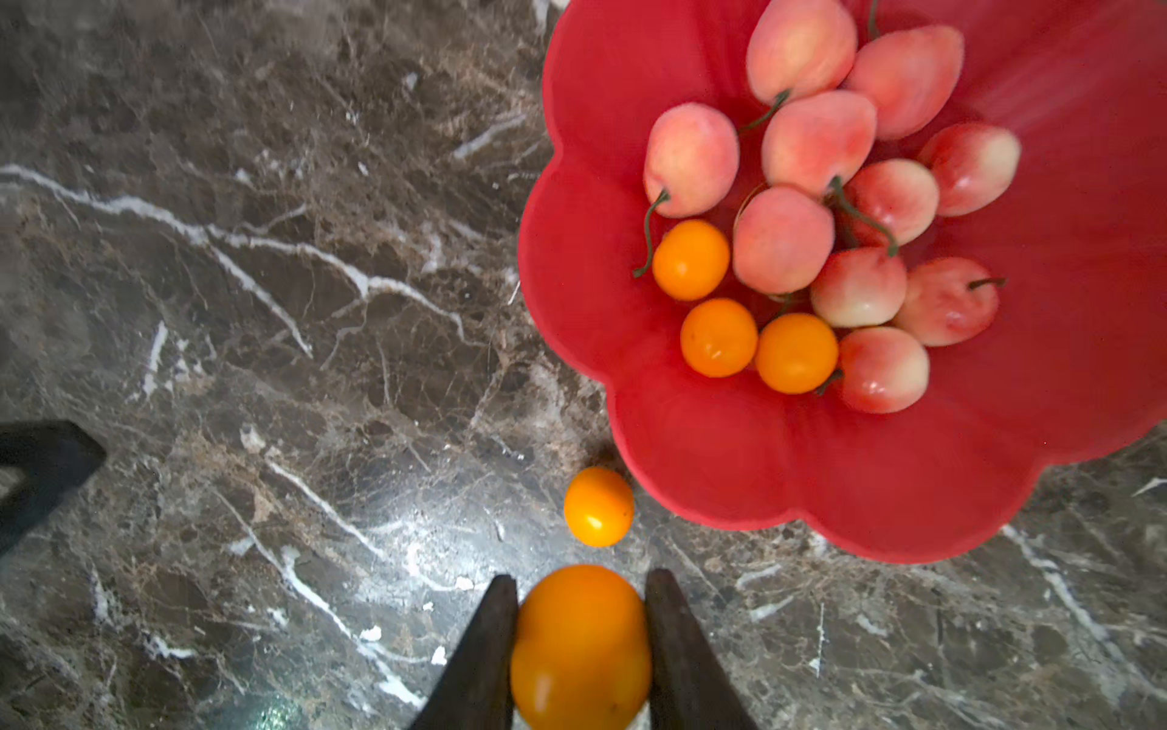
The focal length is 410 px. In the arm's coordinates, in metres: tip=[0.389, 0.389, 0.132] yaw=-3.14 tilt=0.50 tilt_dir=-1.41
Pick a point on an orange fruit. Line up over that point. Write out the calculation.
Orange fruit: pixel (579, 645)
Going straight down, the gripper lands at: (584, 596)
Error right in the image ≈ 0.001 m
Error up in the image ≈ 0.000 m
Image right, in the arm's axes = (cos(yaw), sin(yaw)) = (cos(-3.14), sin(-3.14)) = (-1.000, -0.002)
Image up, in the arm's axes = (-sin(yaw), cos(yaw)) = (0.002, -1.000)
Move = error right × image right + error up × image up = 0.001 × (-1.000, -0.002) + 0.000 × (0.002, -1.000) = (-0.001, 0.000) m
Target = tip + move = (0.389, 0.389) + (-0.001, 0.000) = (0.388, 0.389) m
Distance to move = √((-0.001)² + 0.000²) = 0.001 m
Lined up before moving (within 0.02 m)? 0.001 < 0.02, so yes
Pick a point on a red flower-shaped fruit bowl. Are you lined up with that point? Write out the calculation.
Red flower-shaped fruit bowl: pixel (727, 455)
Going straight down, the gripper lands at: (584, 596)
Error right in the image ≈ 0.054 m
Error up in the image ≈ 0.017 m
Image right, in the arm's axes = (cos(yaw), sin(yaw)) = (cos(-3.14), sin(-3.14)) = (-1.000, -0.002)
Image up, in the arm's axes = (-sin(yaw), cos(yaw)) = (0.002, -1.000)
Move = error right × image right + error up × image up = 0.054 × (-1.000, -0.002) + 0.017 × (0.002, -1.000) = (-0.054, -0.017) m
Target = tip + move = (0.389, 0.389) + (-0.054, -0.017) = (0.335, 0.372) m
Distance to move = √((-0.054)² + (-0.017)²) = 0.057 m
Lined up (within 0.02 m)? 0.057 ≥ 0.02, so no
